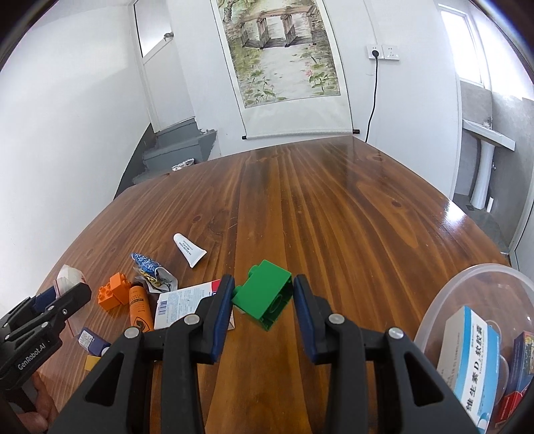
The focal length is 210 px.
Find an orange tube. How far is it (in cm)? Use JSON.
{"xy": [142, 320], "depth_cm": 17.7}
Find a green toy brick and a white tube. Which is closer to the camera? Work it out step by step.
Green toy brick: at (264, 295), depth ≈ 10.3 cm
White tube: at (192, 252), depth ≈ 26.5 cm
Depths: 10.3 < 26.5
Closer: green toy brick
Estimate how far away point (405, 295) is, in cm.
15.6
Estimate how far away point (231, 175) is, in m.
0.521
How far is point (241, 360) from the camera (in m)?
0.148
